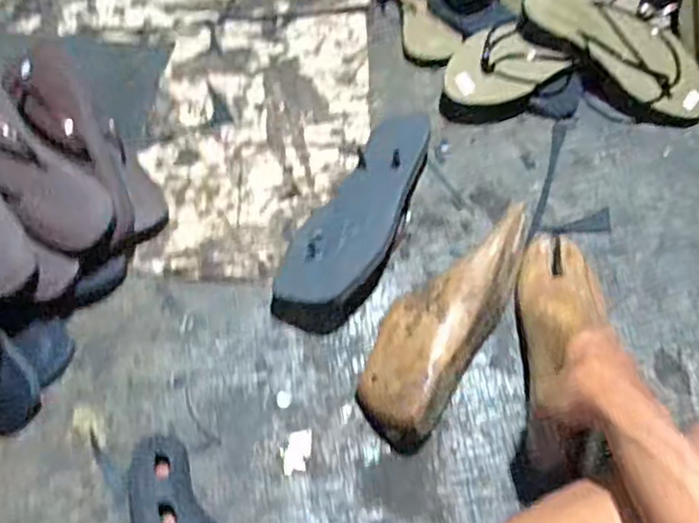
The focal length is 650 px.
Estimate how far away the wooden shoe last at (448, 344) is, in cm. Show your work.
Edges: (522, 202), (380, 437)
Actual size ≈ 25.9 cm
Size in the image = sqrt((522 - 380)^2 + (437 - 202)^2) = 275 px
Distance from the camera = focal length * actual size / size in the image = 650 * 25.9 / 275 = 61.2 cm
